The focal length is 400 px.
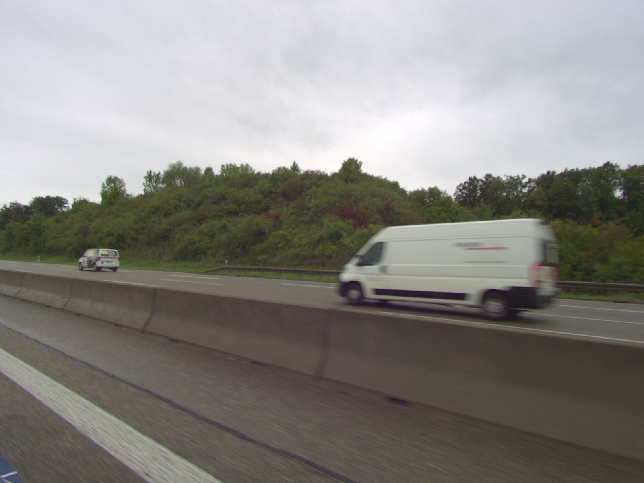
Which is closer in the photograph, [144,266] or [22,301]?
[22,301]

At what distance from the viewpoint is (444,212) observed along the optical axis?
1572 inches

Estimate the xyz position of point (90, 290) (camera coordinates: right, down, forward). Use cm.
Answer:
(-530, 110, 885)

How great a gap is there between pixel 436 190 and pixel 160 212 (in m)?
39.7

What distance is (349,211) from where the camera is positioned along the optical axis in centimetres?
3910

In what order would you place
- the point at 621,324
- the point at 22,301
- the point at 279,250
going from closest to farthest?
1. the point at 621,324
2. the point at 22,301
3. the point at 279,250

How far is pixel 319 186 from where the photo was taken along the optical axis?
48.8 m

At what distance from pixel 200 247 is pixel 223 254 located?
143 inches

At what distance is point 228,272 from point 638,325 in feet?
98.3

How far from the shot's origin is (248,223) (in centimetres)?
3983

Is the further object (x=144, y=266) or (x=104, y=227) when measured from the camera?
(x=104, y=227)

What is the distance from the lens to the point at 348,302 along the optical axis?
1316 centimetres

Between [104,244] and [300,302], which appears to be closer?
[300,302]

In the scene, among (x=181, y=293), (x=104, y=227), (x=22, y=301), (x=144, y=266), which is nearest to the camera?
(x=22, y=301)

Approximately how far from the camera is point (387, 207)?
3874cm

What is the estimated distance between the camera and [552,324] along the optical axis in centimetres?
938

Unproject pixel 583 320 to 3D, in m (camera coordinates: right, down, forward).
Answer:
(5.57, 1.65, 9.03)

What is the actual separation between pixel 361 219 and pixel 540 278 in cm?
2880

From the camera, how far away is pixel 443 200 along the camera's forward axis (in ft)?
134

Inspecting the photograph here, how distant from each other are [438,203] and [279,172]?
24091mm

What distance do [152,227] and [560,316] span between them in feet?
179

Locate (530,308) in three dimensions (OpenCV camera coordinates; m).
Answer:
(4.77, 1.50, 9.61)

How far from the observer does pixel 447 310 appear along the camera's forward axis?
10663mm
